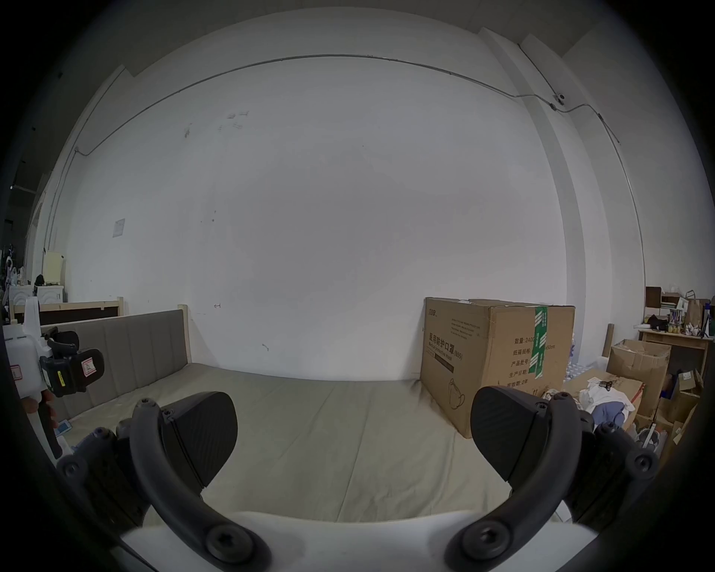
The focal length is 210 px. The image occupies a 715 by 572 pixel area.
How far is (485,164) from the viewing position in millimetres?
1221

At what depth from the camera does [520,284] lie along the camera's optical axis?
1230 mm

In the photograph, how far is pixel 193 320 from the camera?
43.71 inches

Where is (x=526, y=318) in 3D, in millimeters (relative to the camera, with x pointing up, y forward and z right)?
(-112, 584, 593)

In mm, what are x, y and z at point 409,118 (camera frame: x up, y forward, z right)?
(1231, 1200, 375)

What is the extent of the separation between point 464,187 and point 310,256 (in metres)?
1.103

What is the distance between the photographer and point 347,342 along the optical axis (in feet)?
3.832

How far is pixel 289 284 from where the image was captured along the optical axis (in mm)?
1153

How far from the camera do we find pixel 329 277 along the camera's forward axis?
45.91 inches

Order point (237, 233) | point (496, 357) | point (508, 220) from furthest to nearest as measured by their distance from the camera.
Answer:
point (508, 220) > point (237, 233) > point (496, 357)

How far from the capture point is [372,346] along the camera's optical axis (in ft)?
3.860

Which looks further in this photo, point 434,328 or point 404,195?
point 404,195

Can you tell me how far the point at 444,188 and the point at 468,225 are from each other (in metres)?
0.286

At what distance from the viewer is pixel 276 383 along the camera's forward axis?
102.5cm

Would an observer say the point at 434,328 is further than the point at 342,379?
No

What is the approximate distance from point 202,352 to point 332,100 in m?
2.008

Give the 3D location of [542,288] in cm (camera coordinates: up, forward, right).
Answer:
(-1.6, 124.4, 143.9)

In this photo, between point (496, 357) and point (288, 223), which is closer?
point (496, 357)

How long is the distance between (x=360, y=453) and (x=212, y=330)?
3.674 ft

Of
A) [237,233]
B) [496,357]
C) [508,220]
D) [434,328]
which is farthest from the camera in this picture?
[508,220]

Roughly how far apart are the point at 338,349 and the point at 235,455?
0.787 m

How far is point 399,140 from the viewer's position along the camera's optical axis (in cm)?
119.3

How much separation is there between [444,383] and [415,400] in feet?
0.553
